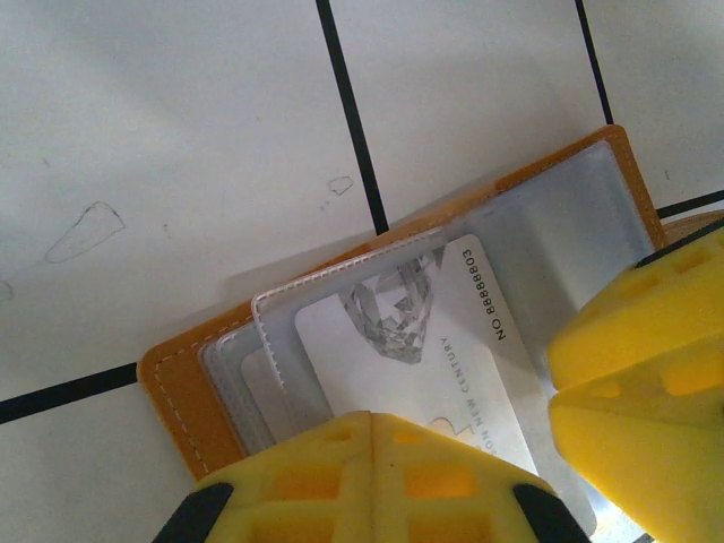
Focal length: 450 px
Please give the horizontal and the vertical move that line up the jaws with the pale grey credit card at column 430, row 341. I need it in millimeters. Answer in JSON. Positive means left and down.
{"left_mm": -15, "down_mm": -11}

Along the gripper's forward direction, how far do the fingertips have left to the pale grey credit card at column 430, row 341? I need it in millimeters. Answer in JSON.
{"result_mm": 19}

